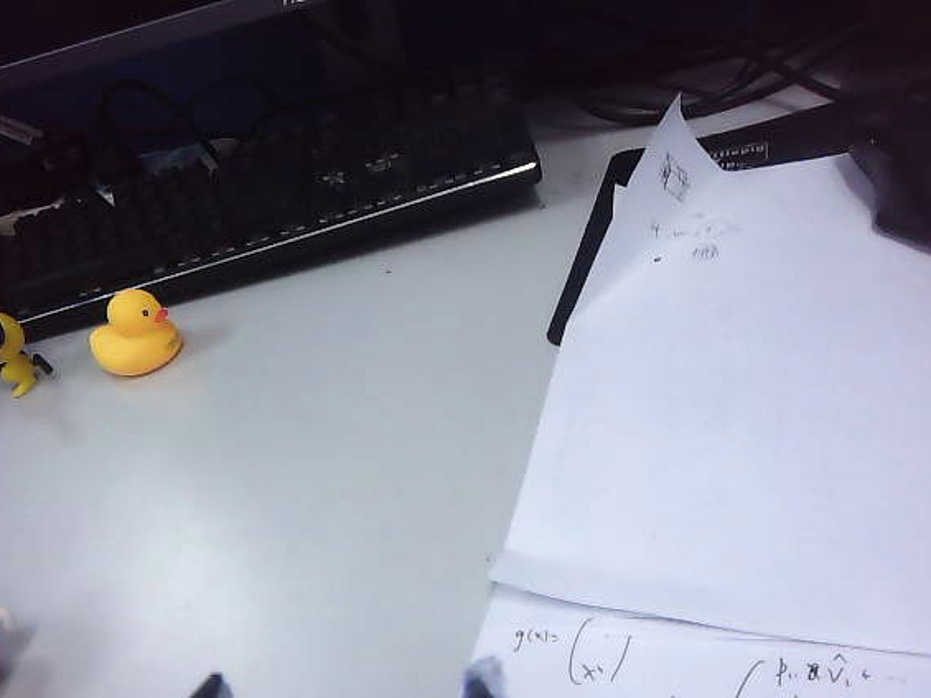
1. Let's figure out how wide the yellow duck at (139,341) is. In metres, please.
Roughly 0.048 metres.
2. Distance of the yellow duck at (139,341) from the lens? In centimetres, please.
Close to 42.5 centimetres.
